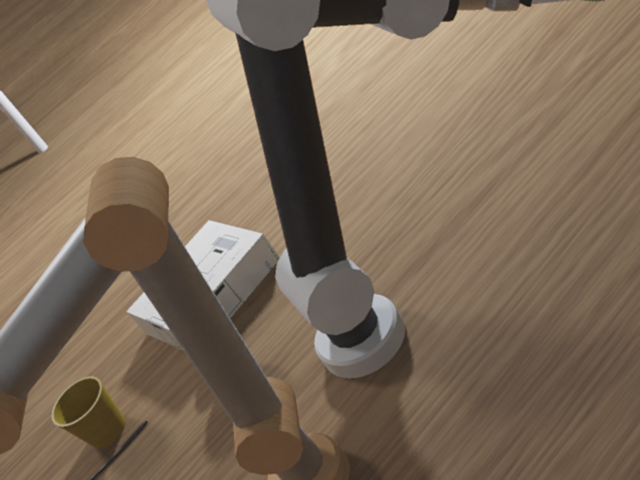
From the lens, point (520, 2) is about 1.08m away.
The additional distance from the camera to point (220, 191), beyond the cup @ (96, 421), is 0.41m.
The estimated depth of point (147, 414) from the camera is 1.31m.
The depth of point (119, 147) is 2.05m.
